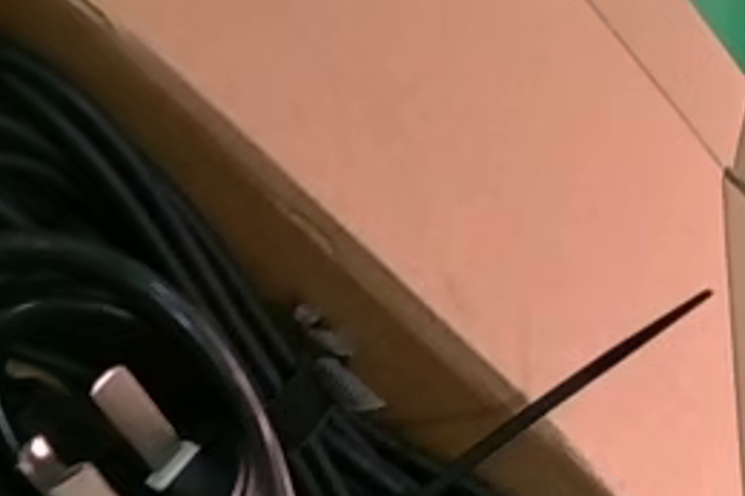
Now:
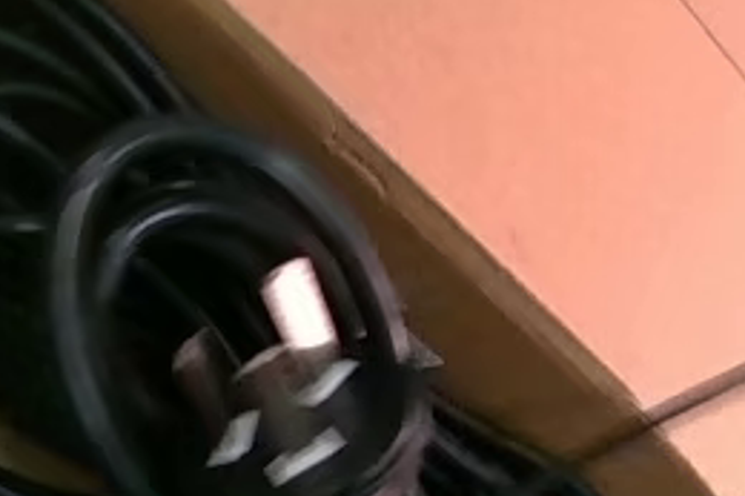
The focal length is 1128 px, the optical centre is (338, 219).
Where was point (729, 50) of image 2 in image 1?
[669, 92]
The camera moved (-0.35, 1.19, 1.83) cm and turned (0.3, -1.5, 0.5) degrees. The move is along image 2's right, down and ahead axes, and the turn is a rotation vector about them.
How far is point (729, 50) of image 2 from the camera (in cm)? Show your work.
In image 1: (669, 92)
Lens distortion: small
With the camera's turn undone = (669, 92) rotated by (-0.3, 1.5, -0.5) degrees = (700, 94)
Disparity in y = 94 - 50 = 44 px
Pixels from centre = 94 - 219 = -125 px
Depth = (focal length * move down - pixels from centre * move ahead) / disparity = (1128 * 1.19 - (-125) * 1.83) / 44 = (1342.32 - (-228.75)) / 44 = 1571.07 / 44 = 35.7 cm
